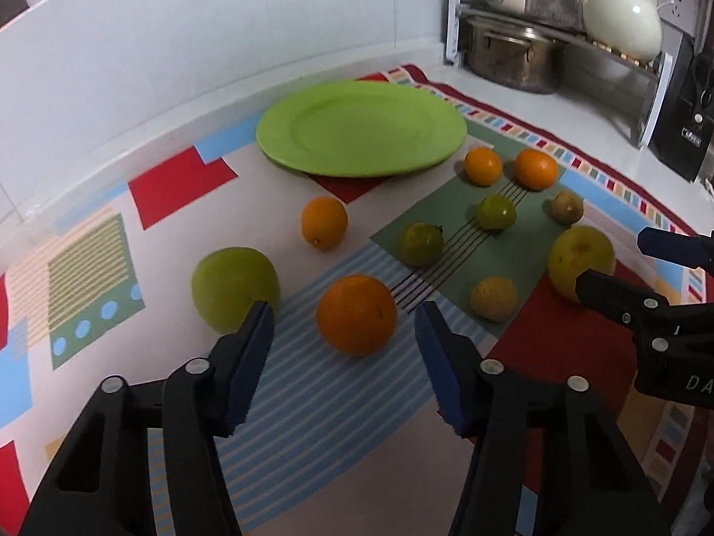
What horizontal direction, left or right, takes the large green fruit at (234, 278) to the large orange at (357, 314) in this picture?
=> right
Look at the large green apple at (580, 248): is the large orange at (357, 314) to its left or its right in the photo?
=> left
With the green plate at (340, 128) as reference, answer right or left: where is the large green apple in the image?
=> right
Is the large orange at (357, 314) more than 2 centimeters in width? True or false?
=> True.
For the green plate at (340, 128) to reach the large green apple, which vertical direction in the image does it need to move?
=> down
Imagine the robot picked up the green plate at (340, 128) and placed it at the large green apple. Would it have moved the object closer to the camera or farther from the camera?
=> closer
Tell me whether the large green fruit at (234, 278) has to head closer to the camera or farther from the camera to reach the green plate at (340, 128).
=> farther
hey, quick one: if someone slid the green plate at (340, 128) over to the large orange at (357, 314), would it be getting closer to the camera or farther from it?
=> closer
